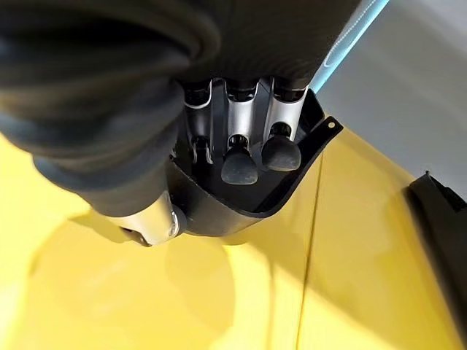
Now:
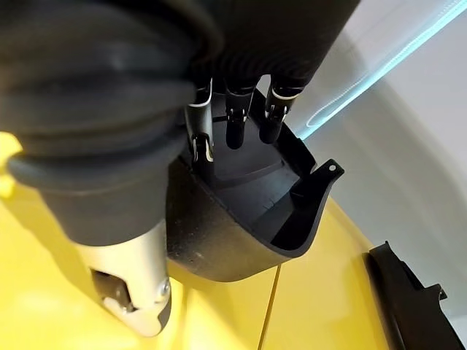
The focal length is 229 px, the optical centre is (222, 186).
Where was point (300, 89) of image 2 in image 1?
on the gripper
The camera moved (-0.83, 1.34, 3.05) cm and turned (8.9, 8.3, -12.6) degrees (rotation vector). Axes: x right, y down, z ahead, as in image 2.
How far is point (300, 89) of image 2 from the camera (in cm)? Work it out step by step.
Match in image 1: it moves with the camera, so can't triangulate
Depth ≈ 12.7 cm
